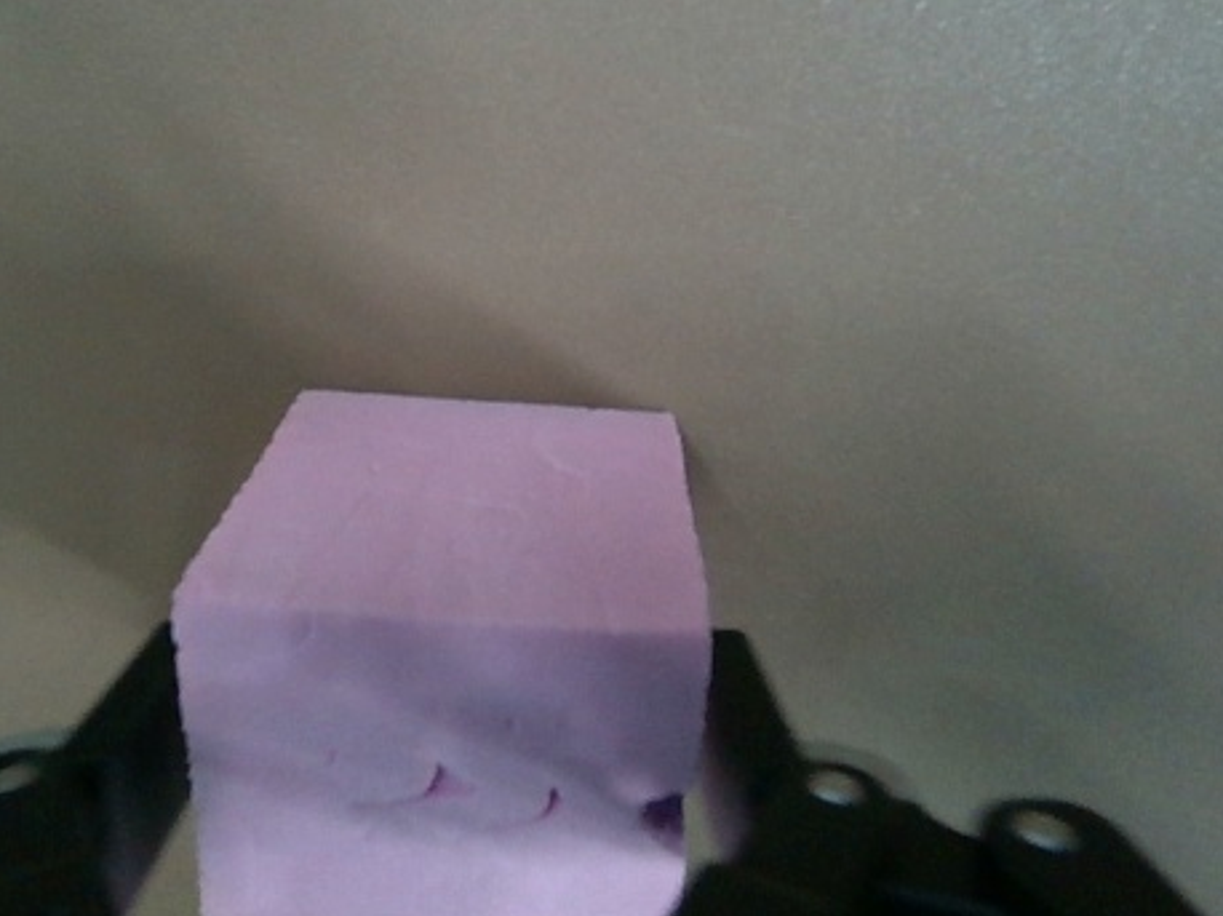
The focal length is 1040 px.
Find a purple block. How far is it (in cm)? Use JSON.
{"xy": [441, 623], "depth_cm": 11.4}
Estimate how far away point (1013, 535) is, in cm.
17.2
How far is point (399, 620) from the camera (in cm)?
11.4
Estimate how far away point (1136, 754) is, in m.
0.185
